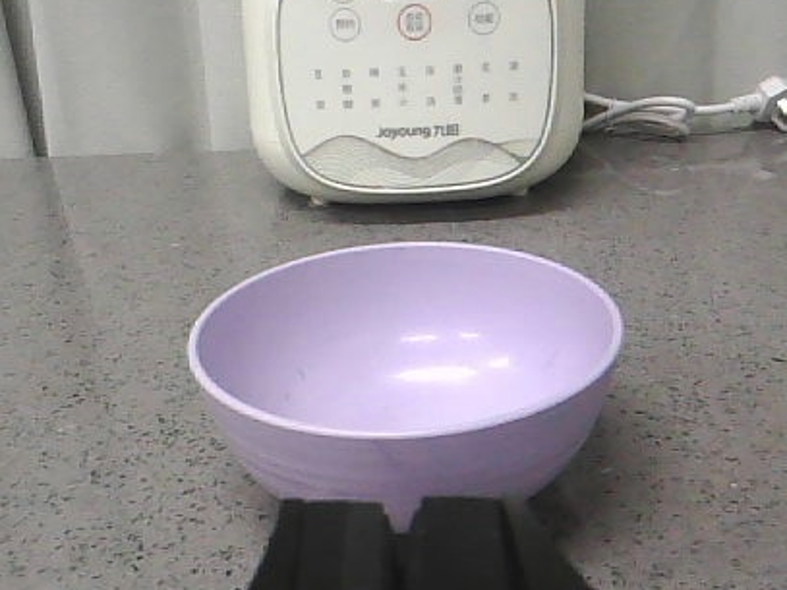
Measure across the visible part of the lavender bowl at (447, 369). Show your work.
Real span: about 12.2 cm
Endpoints: (220, 428), (621, 324)
Apparent span = sqrt((621 - 220)^2 + (428 - 324)^2) = 414 px
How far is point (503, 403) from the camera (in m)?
0.33
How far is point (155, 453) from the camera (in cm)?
34.8
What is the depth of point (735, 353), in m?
0.40
